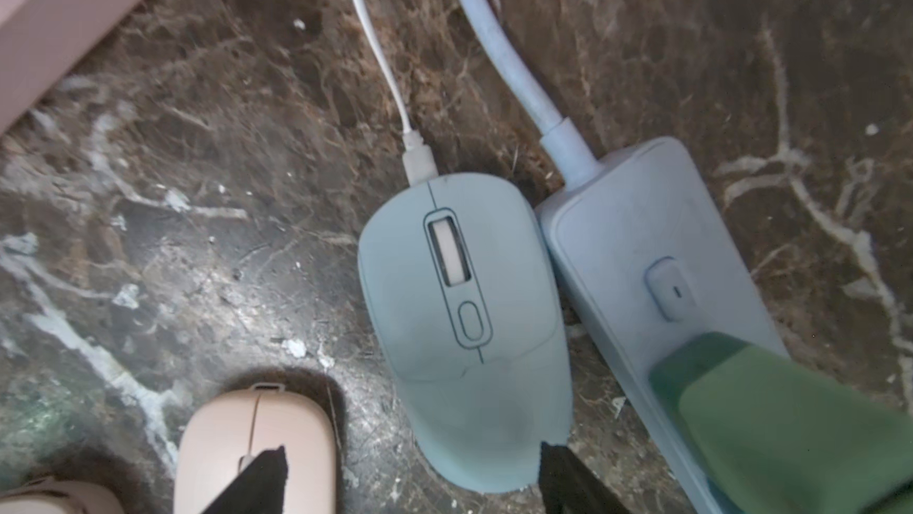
[request] Tell me the sideways distance I'd have to cover to line up with the green charger near <805, 451>. A rough figure will do.
[reply] 8 centimeters to the right
[request] In the wrist camera image, what side-to-side and up-down translation aligns the tool tip with the half-hidden blue mouse near <455, 267>? A rough figure will do.
[reply] 1 centimeter to the right, 4 centimeters up
[request] Quick check: fingertips to the half-hidden blue mouse near <455, 267>, along the approach axis, how far? A rough figure will do.
[reply] 3 centimeters
